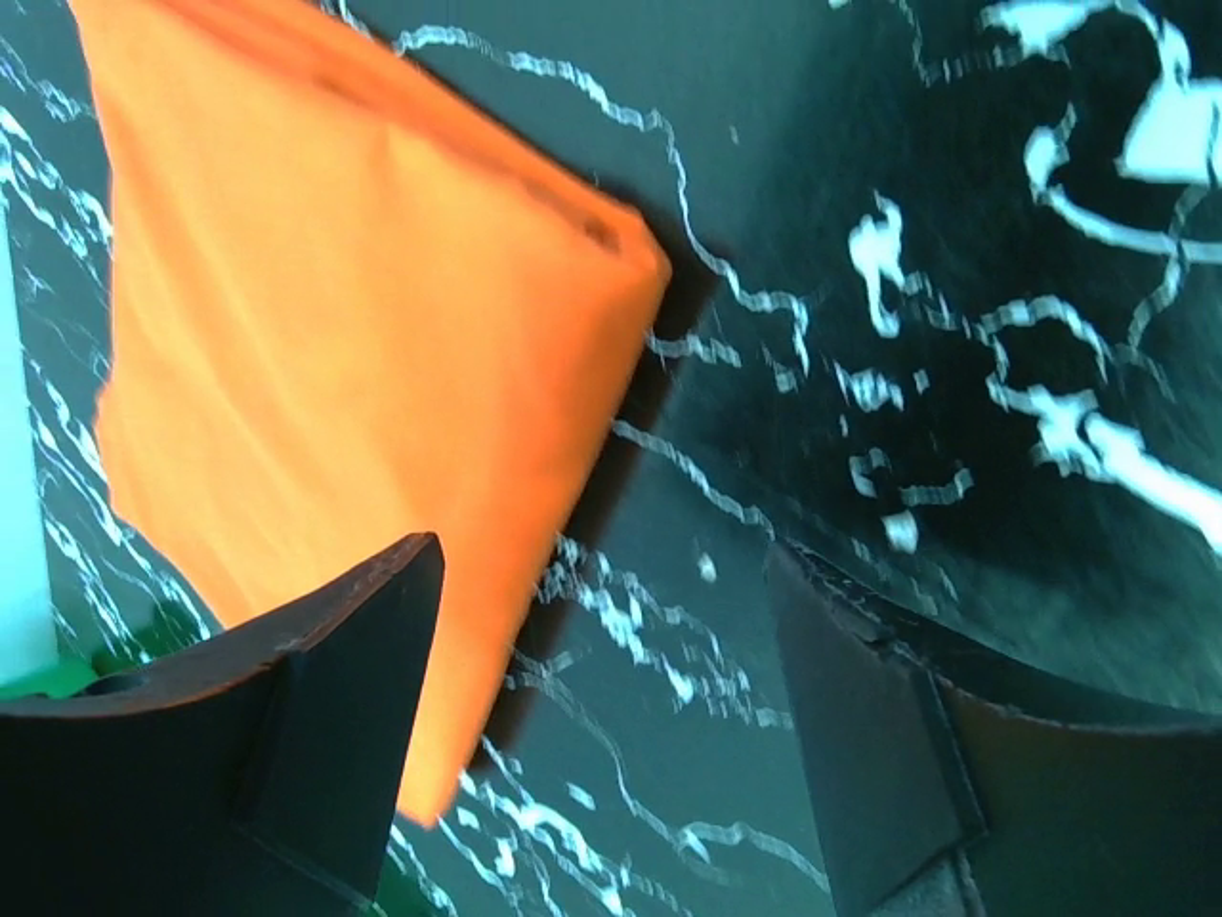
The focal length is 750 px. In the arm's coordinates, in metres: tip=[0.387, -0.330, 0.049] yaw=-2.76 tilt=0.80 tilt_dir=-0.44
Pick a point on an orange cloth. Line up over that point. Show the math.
Orange cloth: pixel (384, 316)
Spot straight below the gripper: (697, 507)
Offset right in the image ≈ -0.072 m
Offset up in the image ≈ 0.043 m
Image right, in the arm's axes = (cos(yaw), sin(yaw)) = (cos(-2.76), sin(-2.76)) = (-0.928, -0.372)
Image up, in the arm's axes = (-sin(yaw), cos(yaw)) = (0.372, -0.928)
Move = offset right · image right + offset up · image up = -0.072 · (-0.928, -0.372) + 0.043 · (0.372, -0.928) = (0.083, -0.013) m
Goal = tip + move = (0.387, -0.330) + (0.083, -0.013) = (0.470, -0.343) m
Length of the move = √(0.083² + (-0.013)²) = 0.084 m
Already lined up (within 0.02 m)? 0.084 ≥ 0.02, so no
